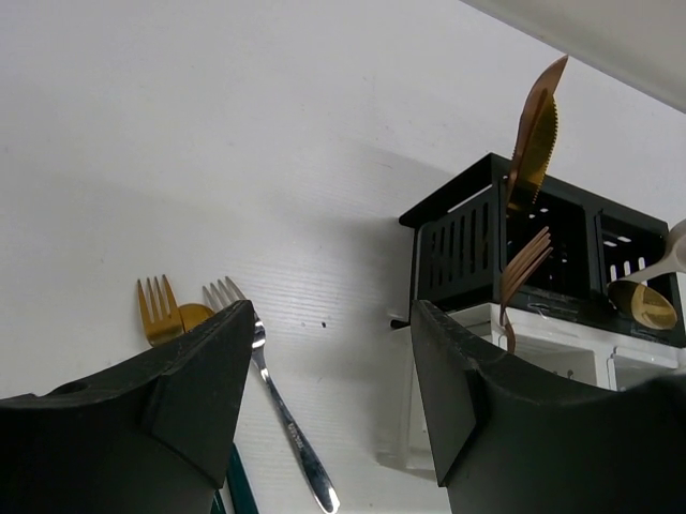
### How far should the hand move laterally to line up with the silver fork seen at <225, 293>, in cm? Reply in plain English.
The side-to-side move that centers the gripper on the silver fork seen at <225, 293> is 8.4 centimetres left.

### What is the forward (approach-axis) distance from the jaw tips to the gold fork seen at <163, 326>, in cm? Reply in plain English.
Counting only the direction the gripper points, the gold fork seen at <163, 326> is ahead of the jaw tips by 6.4 centimetres.

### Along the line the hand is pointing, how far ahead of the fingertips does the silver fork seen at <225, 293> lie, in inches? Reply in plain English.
Counting only the direction the gripper points, the silver fork seen at <225, 293> is ahead of the jaw tips by 3.9 inches.

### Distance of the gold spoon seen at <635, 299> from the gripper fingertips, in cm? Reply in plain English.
The distance from the fingertips to the gold spoon seen at <635, 299> is 22.9 centimetres.

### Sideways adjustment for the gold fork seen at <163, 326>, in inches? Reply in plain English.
Lining my fingers up with the gold fork seen at <163, 326> takes a sideways move of 4.6 inches left.

